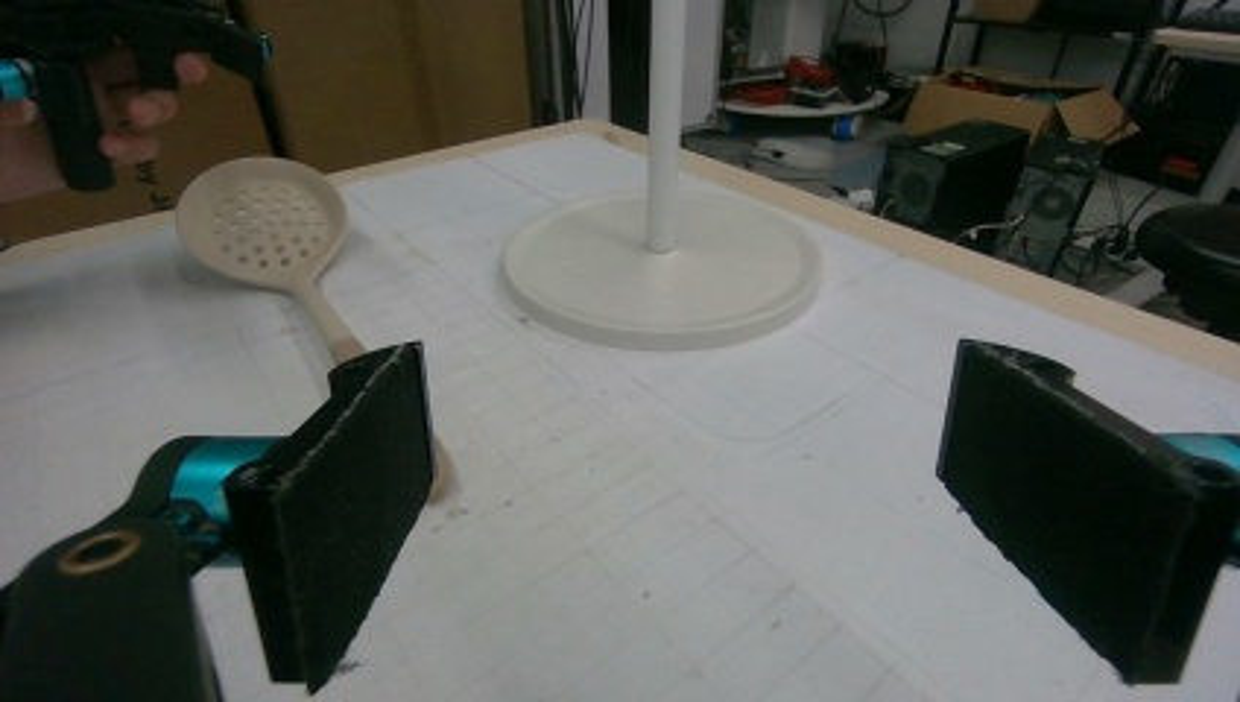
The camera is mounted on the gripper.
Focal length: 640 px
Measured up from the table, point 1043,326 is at 0 centimeters.
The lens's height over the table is 20 centimeters.
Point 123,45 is 15 centimeters above the table.
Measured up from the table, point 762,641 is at 0 centimeters.
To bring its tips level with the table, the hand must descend 13 centimeters.
